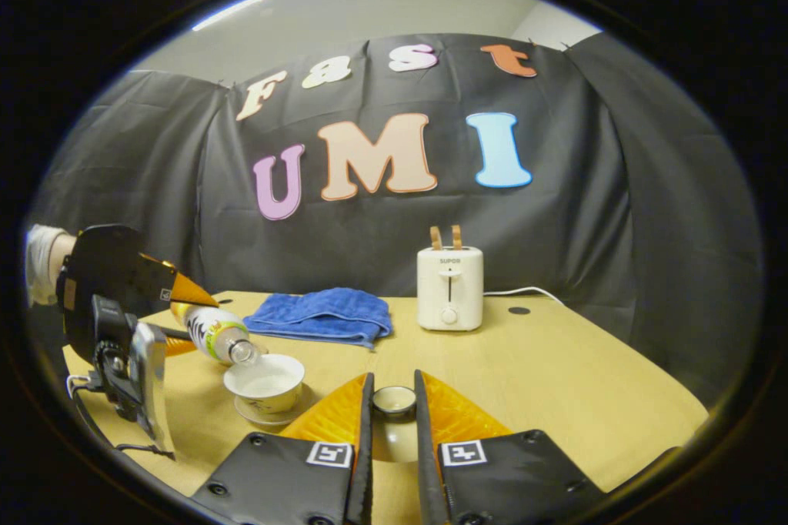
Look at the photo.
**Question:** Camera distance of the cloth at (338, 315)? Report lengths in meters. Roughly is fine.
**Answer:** It's about 0.48 m away.

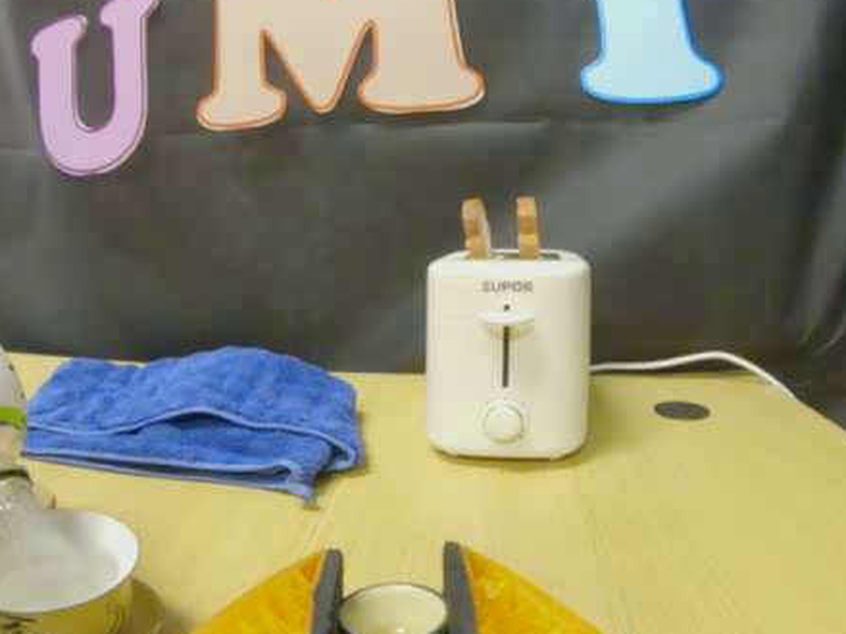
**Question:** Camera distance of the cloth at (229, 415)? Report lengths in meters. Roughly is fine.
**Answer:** It's about 0.48 m away.

